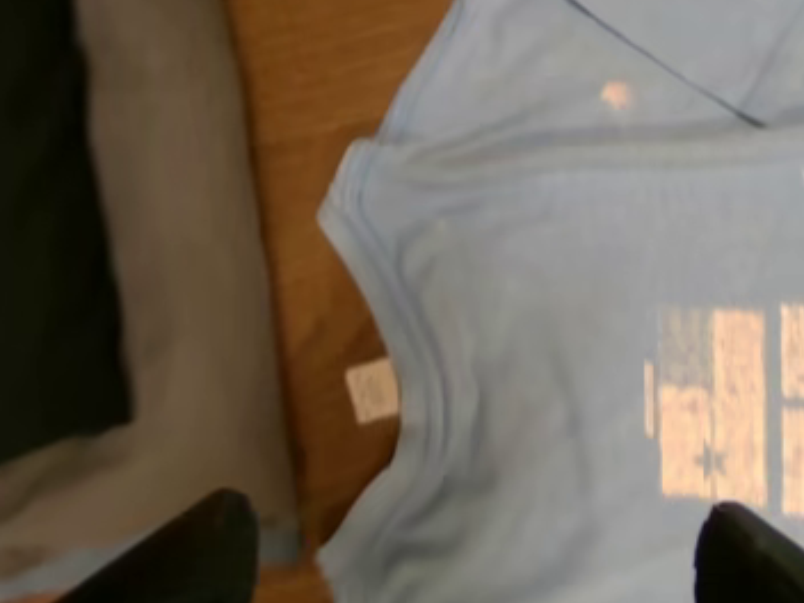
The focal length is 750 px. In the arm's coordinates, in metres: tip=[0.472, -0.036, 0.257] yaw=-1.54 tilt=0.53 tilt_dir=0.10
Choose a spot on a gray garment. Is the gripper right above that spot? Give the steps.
Gray garment: pixel (97, 489)
Spot straight below the gripper: (502, 378)
Error right in the picture ≈ -0.161 m
Error up in the picture ≈ -0.041 m
Picture right, in the arm's axes = (cos(yaw), sin(yaw)) = (cos(-1.54), sin(-1.54)) = (0.031, -1.000)
Picture up, in the arm's axes = (-sin(yaw), cos(yaw)) = (1.000, 0.031)
Move = error right × picture right + error up × picture up = -0.161 × (0.031, -1.000) + (-0.041) × (1.000, 0.031) = (-0.046, 0.160) m
New position = tip + move = (0.472, -0.036) + (-0.046, 0.160) = (0.426, 0.124) m
Distance to move = √((-0.046)² + 0.160²) = 0.166 m
Lined up (within 0.02 m)? 0.166 ≥ 0.02, so no
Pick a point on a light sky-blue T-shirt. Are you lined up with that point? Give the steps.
Light sky-blue T-shirt: pixel (766, 211)
Spot straight below the gripper: (502, 378)
Error right in the picture ≈ 0.128 m
Error up in the picture ≈ 0.082 m
Picture right, in the arm's axes = (cos(yaw), sin(yaw)) = (cos(-1.54), sin(-1.54)) = (0.031, -1.000)
Picture up, in the arm's axes = (-sin(yaw), cos(yaw)) = (1.000, 0.031)
Move = error right × picture right + error up × picture up = 0.128 × (0.031, -1.000) + 0.082 × (1.000, 0.031) = (0.086, -0.125) m
New position = tip + move = (0.472, -0.036) + (0.086, -0.125) = (0.558, -0.161) m
Distance to move = √(0.086² + (-0.125)²) = 0.152 m
Lined up (within 0.02 m)? 0.152 ≥ 0.02, so no
